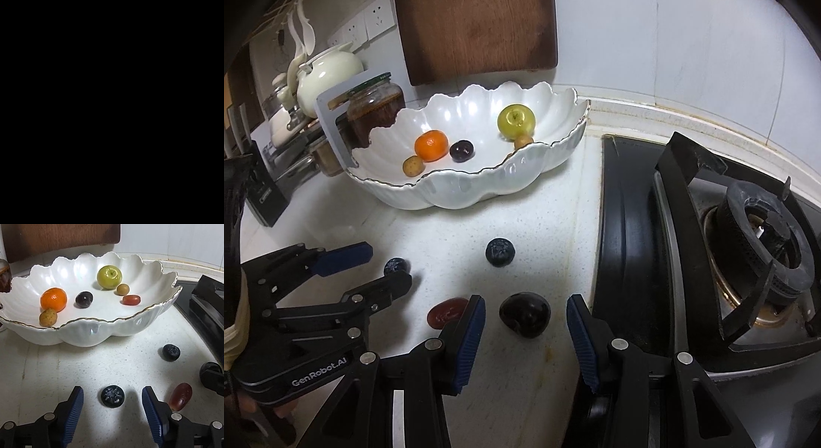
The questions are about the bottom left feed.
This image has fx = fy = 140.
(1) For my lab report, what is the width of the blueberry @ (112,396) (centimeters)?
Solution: 2.2 centimeters
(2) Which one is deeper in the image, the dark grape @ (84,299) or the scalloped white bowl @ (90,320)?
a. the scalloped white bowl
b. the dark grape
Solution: b.
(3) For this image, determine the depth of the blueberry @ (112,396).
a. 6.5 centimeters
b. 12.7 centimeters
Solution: b.
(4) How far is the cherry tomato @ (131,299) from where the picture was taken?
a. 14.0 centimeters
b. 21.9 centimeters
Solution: b.
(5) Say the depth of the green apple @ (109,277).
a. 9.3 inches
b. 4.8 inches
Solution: a.
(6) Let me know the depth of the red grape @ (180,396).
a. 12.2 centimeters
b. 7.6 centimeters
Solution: a.
